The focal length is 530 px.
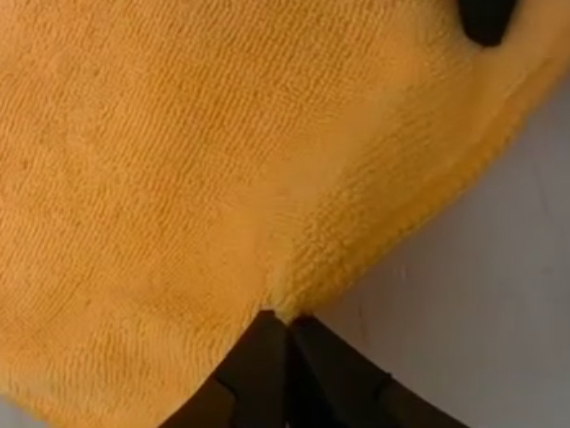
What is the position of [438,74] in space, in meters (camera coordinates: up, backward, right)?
(0.033, -0.132, 0.037)

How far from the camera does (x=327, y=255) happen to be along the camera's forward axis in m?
0.115

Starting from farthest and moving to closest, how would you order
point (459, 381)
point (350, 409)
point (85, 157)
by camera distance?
point (85, 157) > point (459, 381) > point (350, 409)

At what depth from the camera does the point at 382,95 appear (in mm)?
136

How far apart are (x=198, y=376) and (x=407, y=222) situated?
0.072 metres

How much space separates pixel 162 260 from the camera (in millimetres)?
156

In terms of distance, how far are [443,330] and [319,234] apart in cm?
5.3

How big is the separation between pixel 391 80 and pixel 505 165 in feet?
0.128

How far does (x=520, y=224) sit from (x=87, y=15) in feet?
0.462

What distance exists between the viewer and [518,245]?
14.3 cm

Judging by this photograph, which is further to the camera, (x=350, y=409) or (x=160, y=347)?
(x=160, y=347)

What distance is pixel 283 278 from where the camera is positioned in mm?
115

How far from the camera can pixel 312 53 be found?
147 mm

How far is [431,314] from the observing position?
0.480 ft

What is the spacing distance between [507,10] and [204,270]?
100 mm

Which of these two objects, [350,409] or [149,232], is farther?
[149,232]

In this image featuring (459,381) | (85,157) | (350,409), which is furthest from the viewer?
(85,157)

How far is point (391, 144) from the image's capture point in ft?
0.417

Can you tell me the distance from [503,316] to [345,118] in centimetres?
6.7

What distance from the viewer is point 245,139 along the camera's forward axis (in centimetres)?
15.2

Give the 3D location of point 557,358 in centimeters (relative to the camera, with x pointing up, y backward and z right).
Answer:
(-3.7, -13.8, 7.0)

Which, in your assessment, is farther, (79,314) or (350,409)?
(79,314)

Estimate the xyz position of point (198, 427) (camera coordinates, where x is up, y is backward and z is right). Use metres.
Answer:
(-0.025, -0.059, -0.010)
